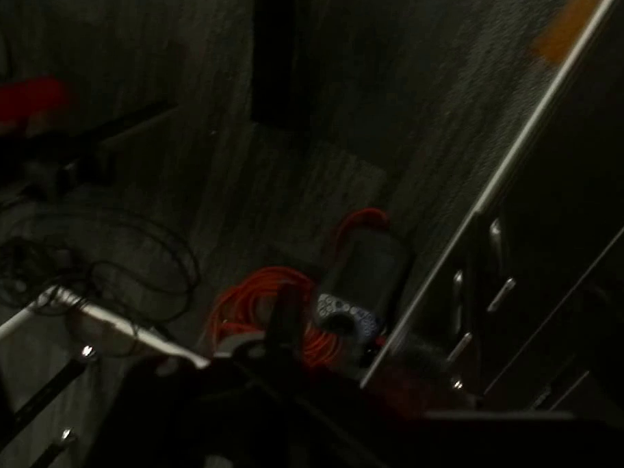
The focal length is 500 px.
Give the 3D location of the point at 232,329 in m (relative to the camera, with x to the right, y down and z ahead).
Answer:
(-0.210, 0.257, 1.365)

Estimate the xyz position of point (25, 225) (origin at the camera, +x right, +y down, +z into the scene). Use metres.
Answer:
(-0.768, -0.023, 1.407)

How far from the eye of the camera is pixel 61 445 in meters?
1.850

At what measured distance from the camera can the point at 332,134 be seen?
105.2 cm

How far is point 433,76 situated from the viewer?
0.943 meters

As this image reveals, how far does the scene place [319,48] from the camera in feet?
3.173

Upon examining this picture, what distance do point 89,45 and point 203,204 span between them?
1.324 ft

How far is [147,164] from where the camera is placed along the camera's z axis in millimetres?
1193

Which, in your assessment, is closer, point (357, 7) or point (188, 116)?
point (357, 7)

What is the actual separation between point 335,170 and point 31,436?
5.285 feet

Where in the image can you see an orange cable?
(251, 284)

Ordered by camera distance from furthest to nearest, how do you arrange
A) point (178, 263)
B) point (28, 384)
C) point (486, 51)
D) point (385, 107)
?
point (28, 384), point (178, 263), point (385, 107), point (486, 51)

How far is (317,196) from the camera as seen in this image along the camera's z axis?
1135 millimetres

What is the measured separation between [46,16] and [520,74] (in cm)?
95.6

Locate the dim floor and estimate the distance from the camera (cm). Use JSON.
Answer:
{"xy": [343, 168], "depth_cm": 108.5}

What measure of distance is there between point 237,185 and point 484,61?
586 mm

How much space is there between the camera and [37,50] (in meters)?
1.116

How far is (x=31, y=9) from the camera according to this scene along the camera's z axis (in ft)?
3.524

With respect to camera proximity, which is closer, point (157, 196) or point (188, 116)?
point (188, 116)
